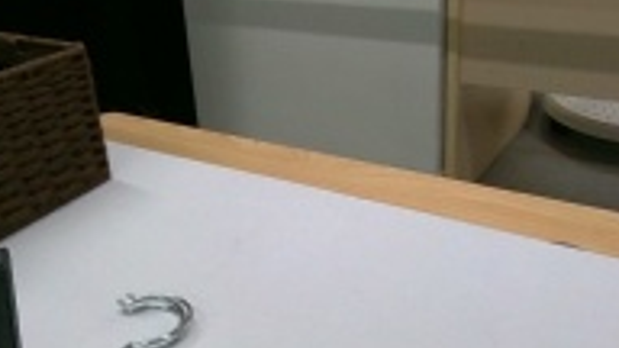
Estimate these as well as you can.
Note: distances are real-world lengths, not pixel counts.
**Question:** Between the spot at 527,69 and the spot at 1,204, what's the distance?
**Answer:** 1236 mm

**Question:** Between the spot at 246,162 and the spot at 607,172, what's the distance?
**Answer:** 1429 mm

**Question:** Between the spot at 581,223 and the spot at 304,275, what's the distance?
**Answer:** 214 mm

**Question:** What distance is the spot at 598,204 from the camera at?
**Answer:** 1678 mm

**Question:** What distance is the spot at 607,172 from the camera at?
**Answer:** 1825 mm

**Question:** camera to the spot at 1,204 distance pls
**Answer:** 519 mm

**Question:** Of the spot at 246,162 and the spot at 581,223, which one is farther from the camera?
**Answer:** The spot at 246,162

